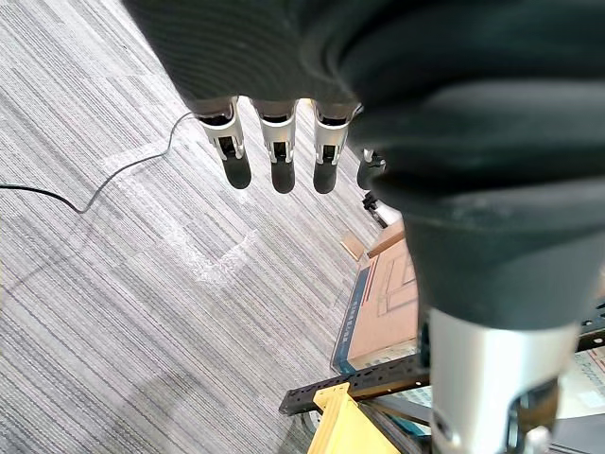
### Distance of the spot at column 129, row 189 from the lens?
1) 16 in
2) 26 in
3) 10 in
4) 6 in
2

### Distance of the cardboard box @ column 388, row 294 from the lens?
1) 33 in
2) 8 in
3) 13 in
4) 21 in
1

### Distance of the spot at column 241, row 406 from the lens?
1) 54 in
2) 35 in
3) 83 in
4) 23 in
4

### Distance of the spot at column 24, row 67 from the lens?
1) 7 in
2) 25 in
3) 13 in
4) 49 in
2

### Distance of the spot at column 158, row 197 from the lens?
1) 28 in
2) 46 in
1

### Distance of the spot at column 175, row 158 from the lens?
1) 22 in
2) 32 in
2

